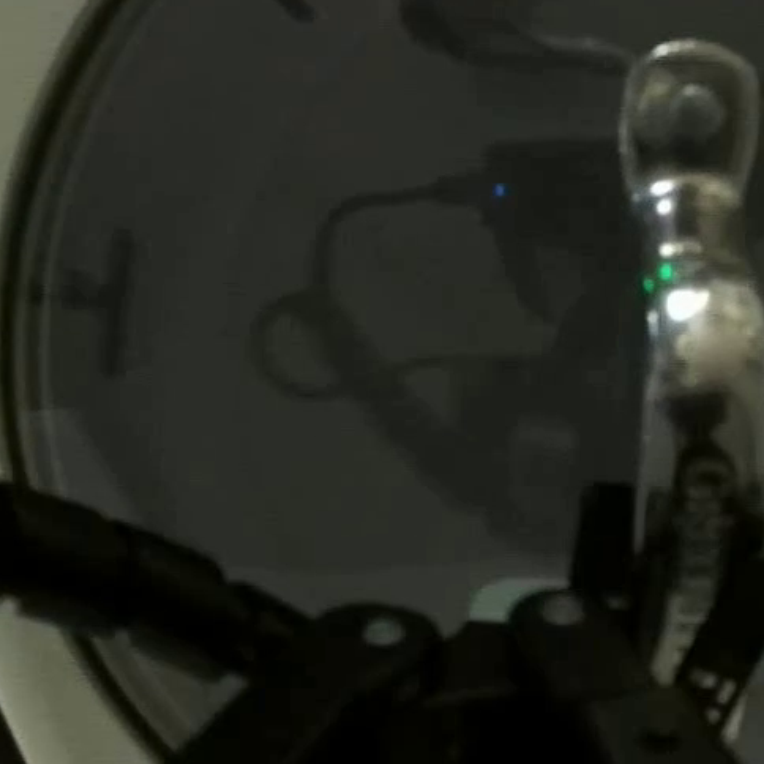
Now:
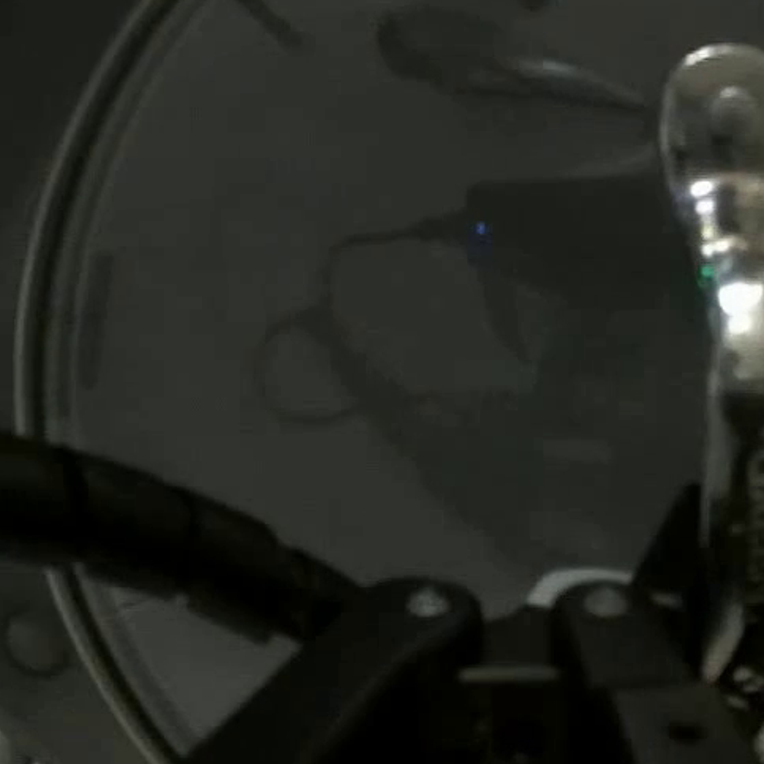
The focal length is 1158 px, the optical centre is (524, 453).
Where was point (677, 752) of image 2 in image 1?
on the gripper
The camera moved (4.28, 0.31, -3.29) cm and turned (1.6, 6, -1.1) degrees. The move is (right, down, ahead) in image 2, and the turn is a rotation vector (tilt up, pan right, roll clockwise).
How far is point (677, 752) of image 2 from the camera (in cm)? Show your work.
In image 1: it moves with the camera, so can't triangulate
Depth by eye ~ 9.3 cm
